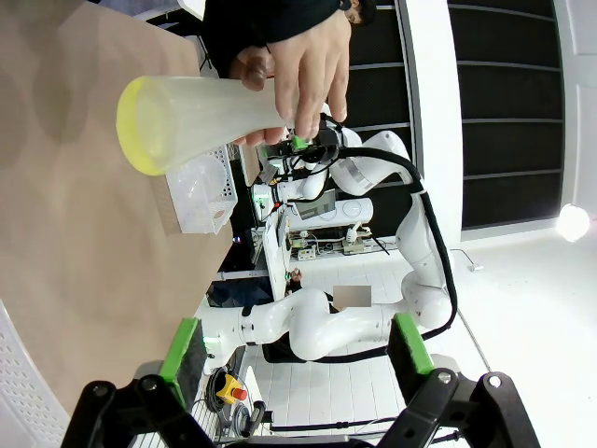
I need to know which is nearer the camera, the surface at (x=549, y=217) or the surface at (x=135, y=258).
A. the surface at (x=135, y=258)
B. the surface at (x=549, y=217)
A
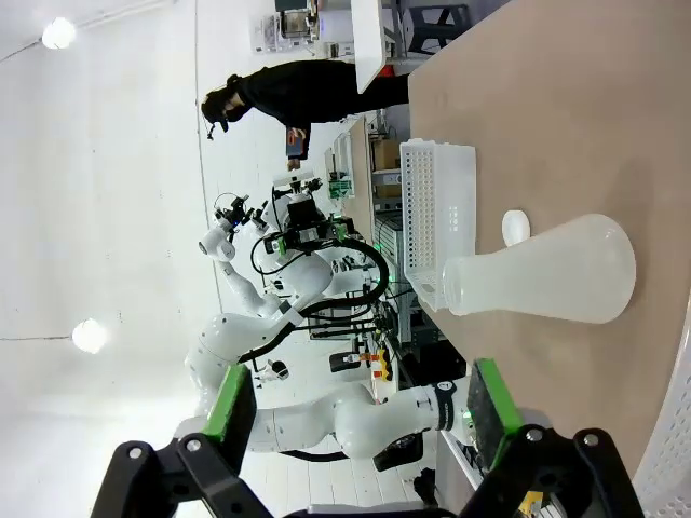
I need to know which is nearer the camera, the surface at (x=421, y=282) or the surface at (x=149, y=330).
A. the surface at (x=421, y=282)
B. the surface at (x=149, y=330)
A
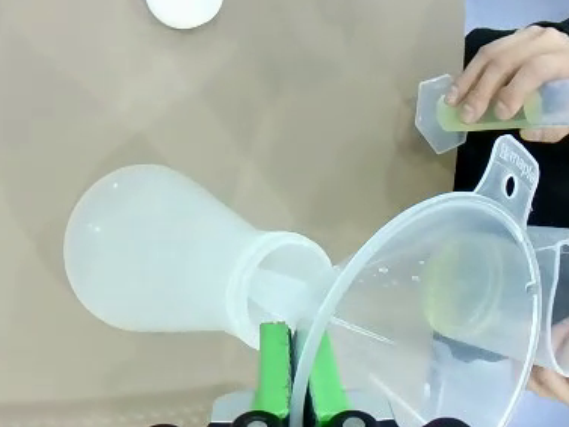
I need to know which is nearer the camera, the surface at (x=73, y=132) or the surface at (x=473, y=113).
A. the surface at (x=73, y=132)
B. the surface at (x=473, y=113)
A
